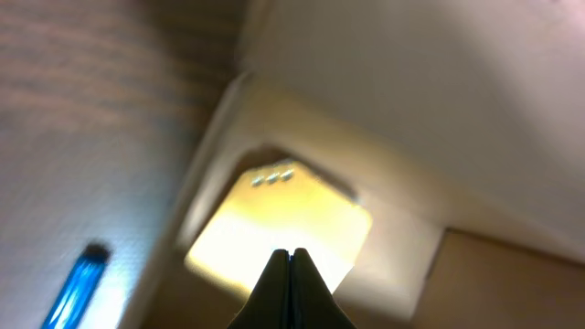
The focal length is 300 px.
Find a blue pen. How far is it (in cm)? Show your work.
Location: (74, 295)
Opposite edges: (65, 283), (91, 297)
Size in the image = √((91 - 65)² + (297 - 283)²) = 30 px
Real size ≈ 1.4 cm
Distance from the camera = focal length · real size / size in the image = 300 · 1.4 / 30 = 14.0 cm
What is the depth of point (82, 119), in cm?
15.6
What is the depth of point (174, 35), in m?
0.168
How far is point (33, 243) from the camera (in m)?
0.152
